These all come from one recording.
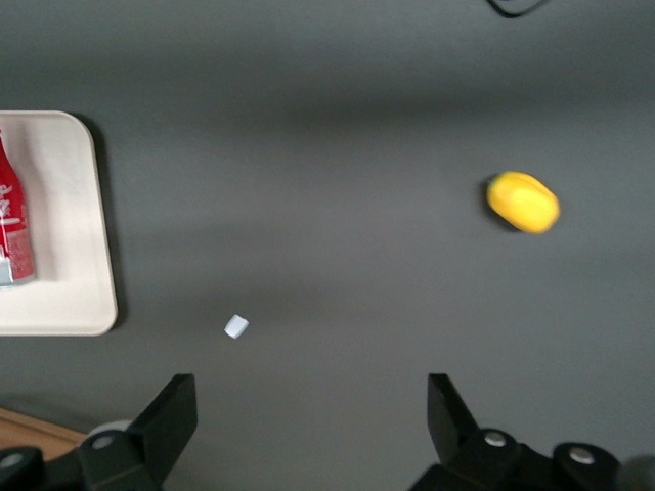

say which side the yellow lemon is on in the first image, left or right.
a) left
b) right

b) right

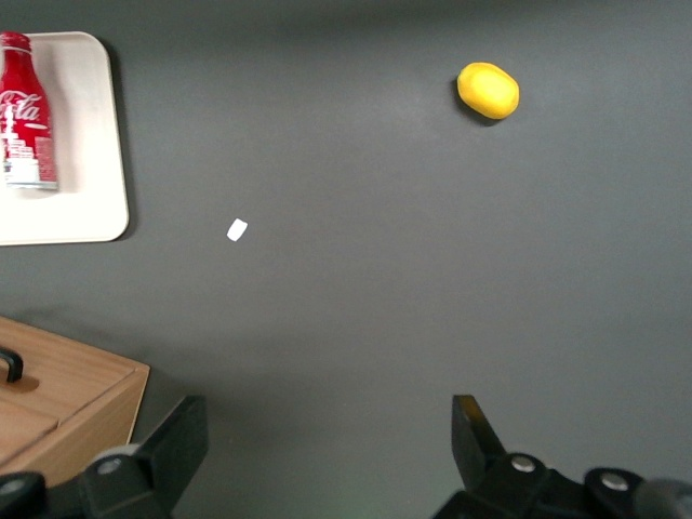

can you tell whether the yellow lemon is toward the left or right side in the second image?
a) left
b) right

b) right

